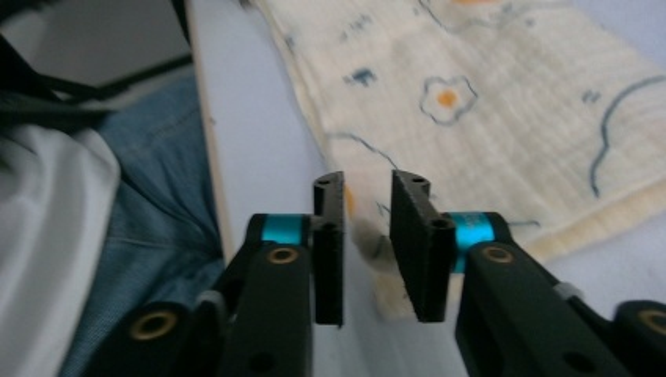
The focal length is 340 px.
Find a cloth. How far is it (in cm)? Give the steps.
Location: (486, 101)
Edge pixels: (326, 160), (624, 42)
Apparent span = sqrt((624 - 326)**2 + (160 - 42)**2) = 321 px
Actual span ~ 15.2 cm
Distance from the camera = focal length * actual span / apparent span = 340 * 15.2 / 321 = 16.1 cm
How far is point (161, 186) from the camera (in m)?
0.311
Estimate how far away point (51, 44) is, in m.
1.658
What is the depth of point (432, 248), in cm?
7.3
